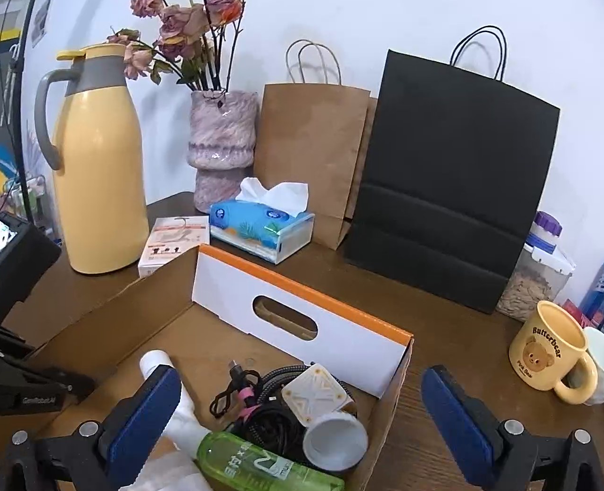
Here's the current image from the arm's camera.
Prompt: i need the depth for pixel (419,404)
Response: about 0.221 m

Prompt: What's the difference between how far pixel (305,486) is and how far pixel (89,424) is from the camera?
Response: about 0.060 m

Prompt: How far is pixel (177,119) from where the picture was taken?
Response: about 0.635 m

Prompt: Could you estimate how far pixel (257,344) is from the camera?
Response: about 0.265 m

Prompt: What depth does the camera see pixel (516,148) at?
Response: about 0.282 m

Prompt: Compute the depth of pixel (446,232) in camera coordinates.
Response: about 0.360 m

